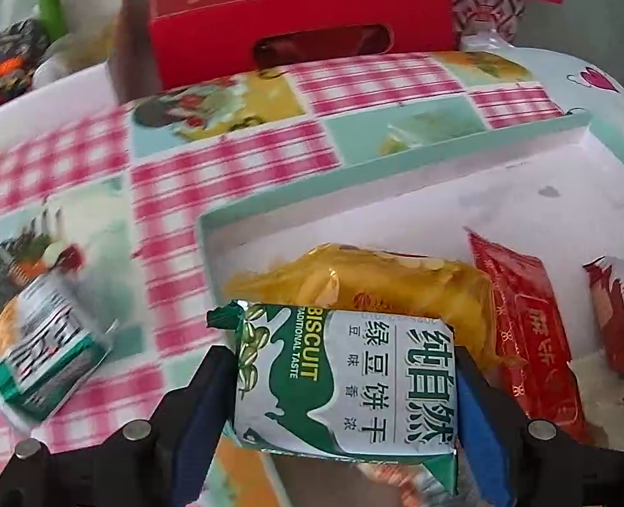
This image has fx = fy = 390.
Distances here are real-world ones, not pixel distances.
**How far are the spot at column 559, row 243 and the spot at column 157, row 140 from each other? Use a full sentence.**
The spot at column 559, row 243 and the spot at column 157, row 140 sit about 25.8 centimetres from each other.

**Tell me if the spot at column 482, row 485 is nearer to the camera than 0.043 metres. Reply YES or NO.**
NO

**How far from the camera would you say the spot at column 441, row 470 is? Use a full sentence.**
Measured from the camera, the spot at column 441, row 470 is 9.2 centimetres away.

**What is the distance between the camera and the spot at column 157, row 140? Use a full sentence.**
From the lens, the spot at column 157, row 140 is about 23.5 centimetres away.

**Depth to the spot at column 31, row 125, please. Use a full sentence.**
The camera is separated from the spot at column 31, row 125 by 25.0 centimetres.

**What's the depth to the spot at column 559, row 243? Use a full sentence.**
The range from the camera to the spot at column 559, row 243 is 19.8 centimetres.

